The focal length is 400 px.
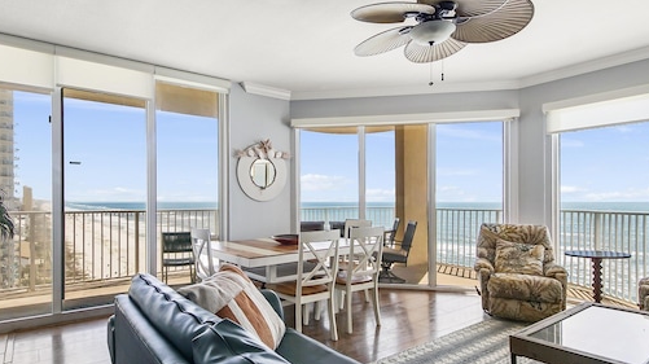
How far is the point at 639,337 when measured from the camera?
88.3 inches

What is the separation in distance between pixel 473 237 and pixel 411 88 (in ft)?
6.92

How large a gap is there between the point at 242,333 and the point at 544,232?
3.93m

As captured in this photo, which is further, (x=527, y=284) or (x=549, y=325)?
(x=527, y=284)

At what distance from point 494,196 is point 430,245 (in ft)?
3.29

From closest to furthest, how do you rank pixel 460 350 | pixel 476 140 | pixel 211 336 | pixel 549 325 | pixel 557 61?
pixel 211 336
pixel 549 325
pixel 460 350
pixel 557 61
pixel 476 140

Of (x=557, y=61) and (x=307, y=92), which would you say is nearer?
(x=557, y=61)

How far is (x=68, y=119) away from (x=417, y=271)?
4264 millimetres

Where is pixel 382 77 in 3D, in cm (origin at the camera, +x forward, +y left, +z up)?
(466, -66, 121)

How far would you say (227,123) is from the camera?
4.68 meters

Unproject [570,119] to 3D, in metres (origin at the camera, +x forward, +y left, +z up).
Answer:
(4.58, -2.69, 0.68)

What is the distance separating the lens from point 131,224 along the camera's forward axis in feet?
15.9

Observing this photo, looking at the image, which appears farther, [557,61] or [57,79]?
[557,61]

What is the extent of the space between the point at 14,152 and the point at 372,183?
153 inches

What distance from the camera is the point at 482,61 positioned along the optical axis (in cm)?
417

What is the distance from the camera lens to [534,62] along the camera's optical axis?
14.0 feet

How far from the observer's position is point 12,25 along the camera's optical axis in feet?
9.74

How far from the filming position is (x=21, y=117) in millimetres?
3380

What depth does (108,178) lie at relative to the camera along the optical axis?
13.4ft

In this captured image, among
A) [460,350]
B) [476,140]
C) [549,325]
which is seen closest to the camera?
[549,325]

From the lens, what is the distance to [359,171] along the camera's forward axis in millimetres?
5230

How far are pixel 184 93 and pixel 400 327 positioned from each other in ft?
11.4

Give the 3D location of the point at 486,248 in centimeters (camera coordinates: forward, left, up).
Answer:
(423, -166, -69)
